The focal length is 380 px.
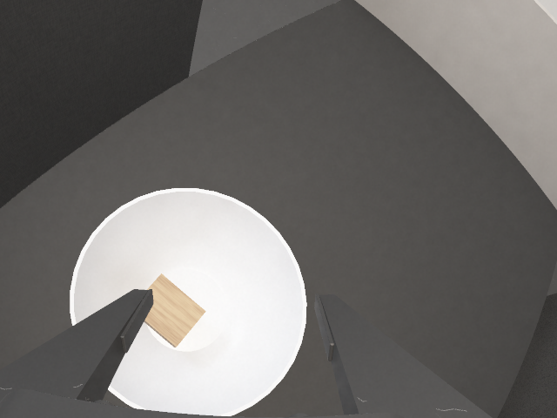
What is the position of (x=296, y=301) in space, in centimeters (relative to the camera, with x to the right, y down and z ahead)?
(1.4, 7.0, 28.1)

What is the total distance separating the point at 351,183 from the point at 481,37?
31.1 centimetres

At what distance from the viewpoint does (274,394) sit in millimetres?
297

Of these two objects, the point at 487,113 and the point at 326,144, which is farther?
the point at 487,113

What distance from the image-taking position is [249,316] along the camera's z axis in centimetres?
30.5

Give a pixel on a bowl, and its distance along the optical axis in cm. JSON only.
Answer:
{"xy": [216, 276], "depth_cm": 31.7}

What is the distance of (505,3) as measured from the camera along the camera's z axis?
39.5cm

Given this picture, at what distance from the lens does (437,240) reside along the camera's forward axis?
1.350 feet

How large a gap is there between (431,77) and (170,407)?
550 millimetres

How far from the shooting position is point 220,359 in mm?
287

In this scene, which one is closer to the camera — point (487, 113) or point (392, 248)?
point (392, 248)

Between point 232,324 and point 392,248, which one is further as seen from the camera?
point 392,248

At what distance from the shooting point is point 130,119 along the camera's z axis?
0.35 metres

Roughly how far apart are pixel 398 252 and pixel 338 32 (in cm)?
32.2

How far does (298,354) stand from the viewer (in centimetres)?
31.7

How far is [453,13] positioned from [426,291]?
391 mm

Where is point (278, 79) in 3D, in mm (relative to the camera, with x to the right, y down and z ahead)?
(1, -152, 429)

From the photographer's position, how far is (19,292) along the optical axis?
0.26 metres

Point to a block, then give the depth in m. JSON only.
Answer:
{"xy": [171, 312], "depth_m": 0.261}
